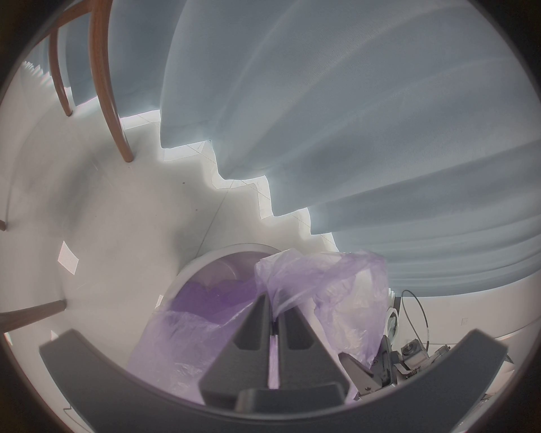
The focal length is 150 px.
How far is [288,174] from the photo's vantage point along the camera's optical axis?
394 millimetres

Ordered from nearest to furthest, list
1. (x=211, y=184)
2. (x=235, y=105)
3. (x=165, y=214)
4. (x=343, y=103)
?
(x=343, y=103) < (x=235, y=105) < (x=165, y=214) < (x=211, y=184)

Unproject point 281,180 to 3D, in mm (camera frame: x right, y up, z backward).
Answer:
(32, 107, -419)

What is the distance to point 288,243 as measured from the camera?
0.53 meters

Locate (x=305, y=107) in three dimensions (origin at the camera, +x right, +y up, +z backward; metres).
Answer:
(0.051, 0.159, -0.179)

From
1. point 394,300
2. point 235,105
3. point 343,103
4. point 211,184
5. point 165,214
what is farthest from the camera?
point 394,300

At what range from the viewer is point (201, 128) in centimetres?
31.0

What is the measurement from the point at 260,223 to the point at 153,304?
37.5 cm

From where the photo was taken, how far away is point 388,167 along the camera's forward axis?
0.20 metres

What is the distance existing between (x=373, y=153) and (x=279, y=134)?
175 millimetres

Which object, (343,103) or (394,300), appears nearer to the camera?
(343,103)

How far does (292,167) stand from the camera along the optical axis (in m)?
0.38

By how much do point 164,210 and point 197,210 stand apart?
86 mm

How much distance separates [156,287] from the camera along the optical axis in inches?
10.43

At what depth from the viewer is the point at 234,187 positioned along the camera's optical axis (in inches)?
17.55

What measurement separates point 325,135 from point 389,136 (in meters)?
0.13

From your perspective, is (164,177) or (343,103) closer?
(343,103)

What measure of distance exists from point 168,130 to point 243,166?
0.20m

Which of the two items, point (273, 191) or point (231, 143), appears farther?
point (273, 191)

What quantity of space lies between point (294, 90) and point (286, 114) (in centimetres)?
3.7

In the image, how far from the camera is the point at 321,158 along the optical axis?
30.9cm

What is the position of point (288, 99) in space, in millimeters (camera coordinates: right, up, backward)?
(24, 158, -164)

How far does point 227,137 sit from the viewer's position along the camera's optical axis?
300mm
